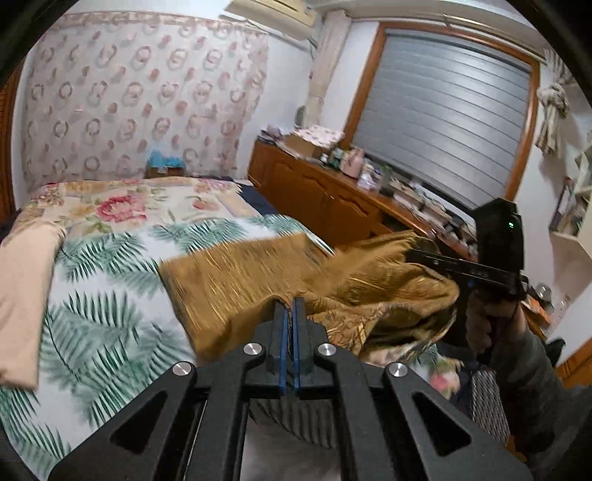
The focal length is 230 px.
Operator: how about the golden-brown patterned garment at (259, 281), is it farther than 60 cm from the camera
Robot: no
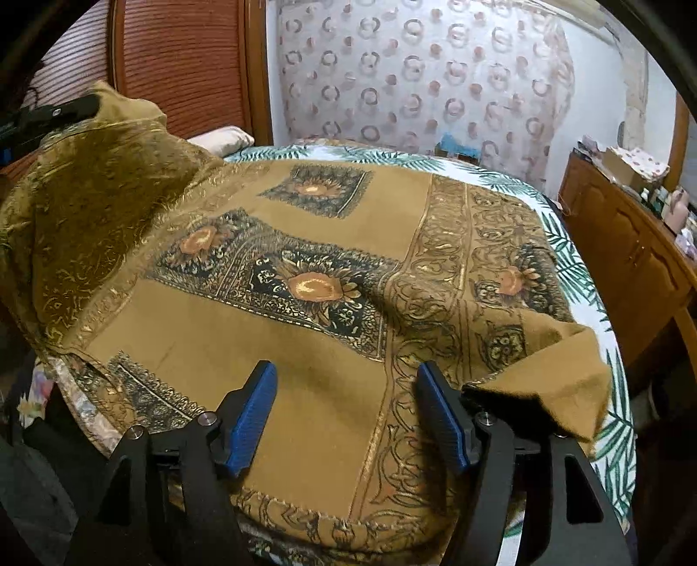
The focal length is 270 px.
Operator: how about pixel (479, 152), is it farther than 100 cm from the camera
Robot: yes
